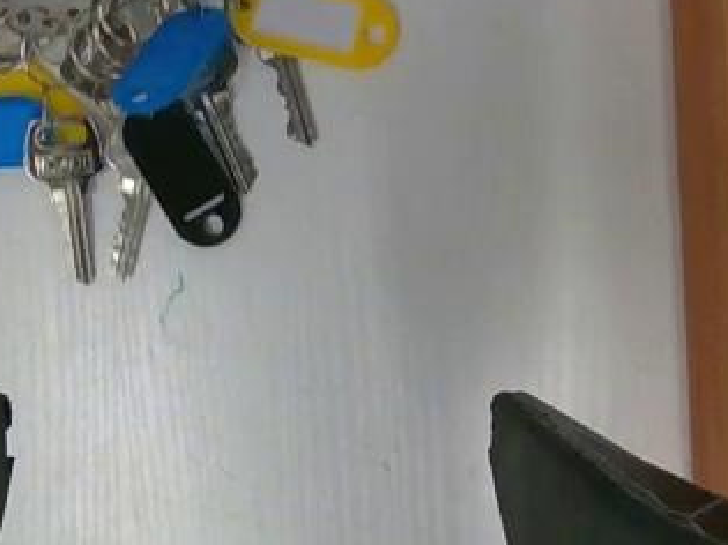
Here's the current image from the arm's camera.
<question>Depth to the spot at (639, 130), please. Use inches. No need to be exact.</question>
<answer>About 10 inches.</answer>
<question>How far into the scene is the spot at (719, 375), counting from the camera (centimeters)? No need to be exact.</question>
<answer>About 23 centimeters.</answer>
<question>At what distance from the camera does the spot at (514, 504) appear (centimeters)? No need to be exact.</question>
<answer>About 14 centimeters.</answer>
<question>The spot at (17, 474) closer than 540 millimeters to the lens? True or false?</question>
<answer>True.</answer>
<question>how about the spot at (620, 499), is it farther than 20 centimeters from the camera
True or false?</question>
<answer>False.</answer>
